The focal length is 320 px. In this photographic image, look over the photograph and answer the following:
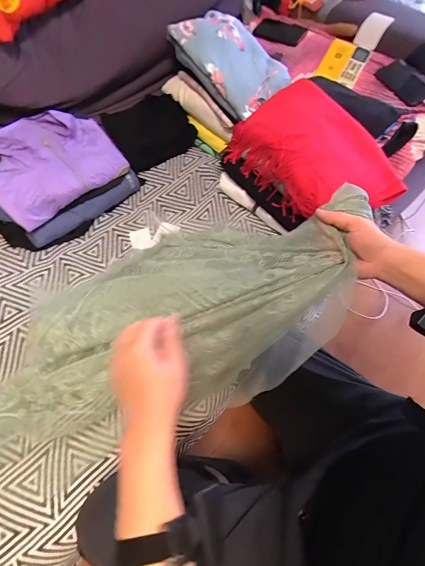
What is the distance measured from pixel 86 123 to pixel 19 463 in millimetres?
721

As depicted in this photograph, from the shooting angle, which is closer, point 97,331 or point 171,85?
point 97,331

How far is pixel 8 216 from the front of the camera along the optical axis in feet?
2.23

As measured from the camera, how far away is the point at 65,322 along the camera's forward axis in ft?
1.85

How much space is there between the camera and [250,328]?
47.6cm

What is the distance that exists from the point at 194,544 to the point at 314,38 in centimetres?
120.3

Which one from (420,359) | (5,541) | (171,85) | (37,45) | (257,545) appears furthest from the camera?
(420,359)

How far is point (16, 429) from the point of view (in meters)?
0.56

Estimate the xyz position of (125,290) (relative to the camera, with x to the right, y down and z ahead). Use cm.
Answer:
(-15.5, 1.3, 56.9)

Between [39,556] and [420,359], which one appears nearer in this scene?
[39,556]

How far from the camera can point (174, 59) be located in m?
0.84

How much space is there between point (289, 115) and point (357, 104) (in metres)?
0.18

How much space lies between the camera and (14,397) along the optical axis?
51.7cm

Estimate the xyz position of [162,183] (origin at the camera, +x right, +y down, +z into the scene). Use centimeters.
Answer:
(-14.0, -27.6, 88.2)

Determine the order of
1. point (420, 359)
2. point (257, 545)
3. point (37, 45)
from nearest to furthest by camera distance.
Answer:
point (257, 545) → point (37, 45) → point (420, 359)

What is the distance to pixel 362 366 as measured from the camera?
1133mm

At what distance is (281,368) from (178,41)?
0.79 m

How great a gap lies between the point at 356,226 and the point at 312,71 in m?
0.72

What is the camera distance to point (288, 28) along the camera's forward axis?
3.125ft

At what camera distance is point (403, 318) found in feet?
3.54

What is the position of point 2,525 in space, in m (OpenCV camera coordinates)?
(-0.340, 0.392, 0.514)

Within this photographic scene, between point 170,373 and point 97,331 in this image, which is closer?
point 170,373

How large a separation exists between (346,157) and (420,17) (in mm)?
550
